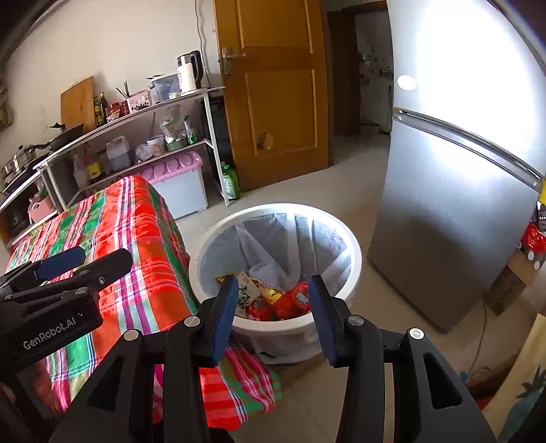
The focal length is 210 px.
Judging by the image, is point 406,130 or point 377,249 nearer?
point 406,130

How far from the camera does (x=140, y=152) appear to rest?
109.5cm

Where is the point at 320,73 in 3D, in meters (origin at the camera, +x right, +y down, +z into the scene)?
(0.351, -1.115, 1.160)

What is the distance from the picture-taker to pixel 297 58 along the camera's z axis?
3.383 feet

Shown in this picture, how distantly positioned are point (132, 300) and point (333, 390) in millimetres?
593

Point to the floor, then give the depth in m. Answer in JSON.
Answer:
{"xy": [302, 400], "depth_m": 0.454}

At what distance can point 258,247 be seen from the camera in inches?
15.95

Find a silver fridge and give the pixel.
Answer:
(461, 204)

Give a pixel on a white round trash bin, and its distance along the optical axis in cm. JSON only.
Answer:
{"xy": [355, 252], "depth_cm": 26.7}

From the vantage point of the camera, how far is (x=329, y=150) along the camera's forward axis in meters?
1.591

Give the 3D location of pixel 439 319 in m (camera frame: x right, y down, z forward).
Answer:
(0.578, 0.310, 0.499)

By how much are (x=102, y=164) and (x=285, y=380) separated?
1543 mm

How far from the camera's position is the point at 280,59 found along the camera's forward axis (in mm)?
999

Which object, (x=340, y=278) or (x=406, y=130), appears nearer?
(x=340, y=278)

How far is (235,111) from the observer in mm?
1106

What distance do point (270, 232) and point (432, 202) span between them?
0.454 m

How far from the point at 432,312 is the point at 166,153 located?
1.600 meters

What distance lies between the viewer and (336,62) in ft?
6.351

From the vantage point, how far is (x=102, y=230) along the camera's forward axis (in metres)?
0.292

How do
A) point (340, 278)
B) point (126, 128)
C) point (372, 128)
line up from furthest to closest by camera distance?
point (372, 128), point (126, 128), point (340, 278)
